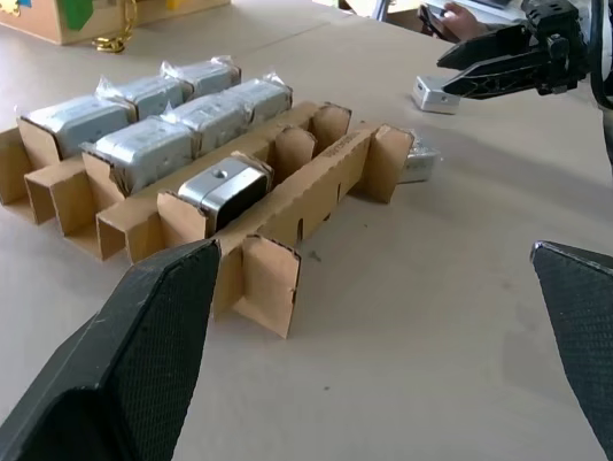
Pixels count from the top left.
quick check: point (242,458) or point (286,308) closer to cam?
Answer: point (242,458)
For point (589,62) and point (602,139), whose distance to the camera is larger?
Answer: point (602,139)
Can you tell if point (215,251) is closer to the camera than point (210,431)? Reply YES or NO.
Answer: YES
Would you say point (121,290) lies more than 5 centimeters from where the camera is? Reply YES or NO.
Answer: YES
